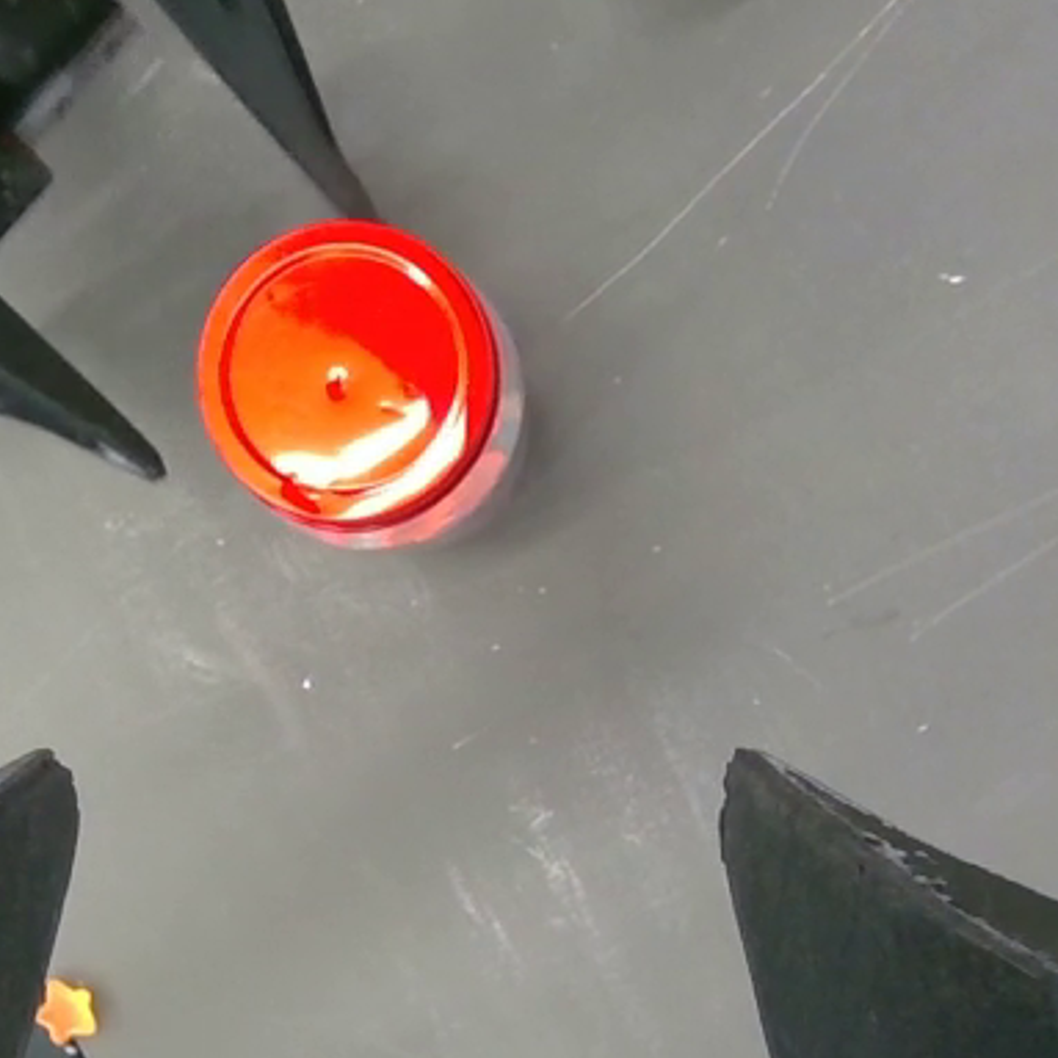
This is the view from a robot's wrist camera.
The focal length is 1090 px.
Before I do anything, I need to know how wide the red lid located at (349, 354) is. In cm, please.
6.3 cm
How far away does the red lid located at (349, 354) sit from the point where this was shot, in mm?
221 mm
